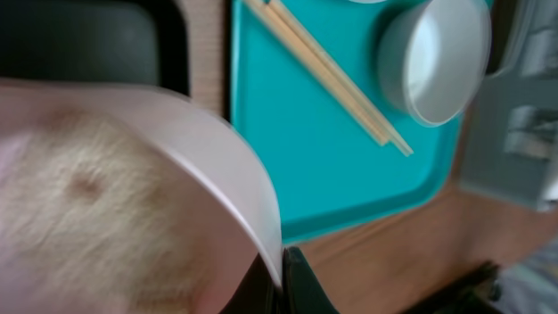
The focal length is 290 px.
Looking through the camera, the surface at (132, 298) is about 136mm away.
Of the surface at (440, 282) and the surface at (379, 159), the camera is closer to the surface at (379, 159).
In this image, the depth of the surface at (347, 173) is roughly 309mm.
